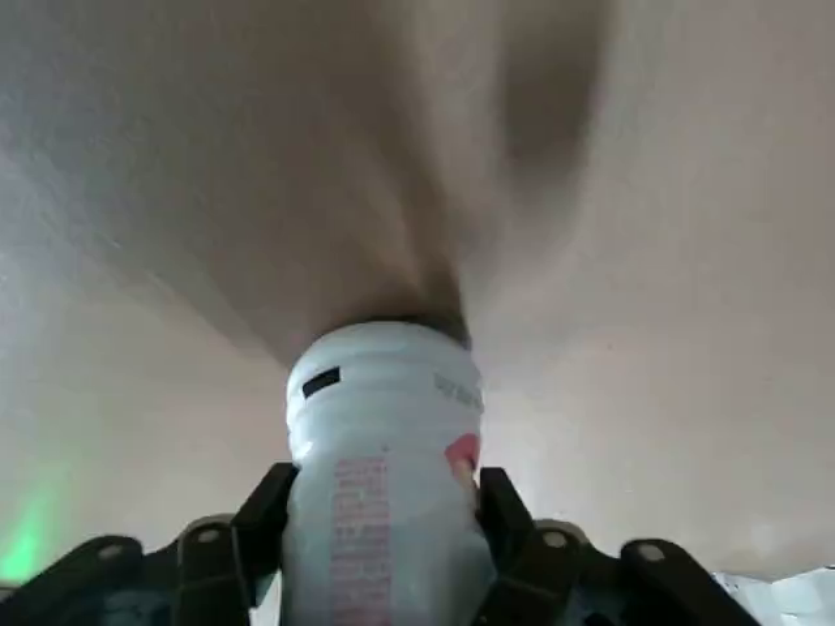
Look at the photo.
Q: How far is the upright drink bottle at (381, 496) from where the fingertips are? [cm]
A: 4.5
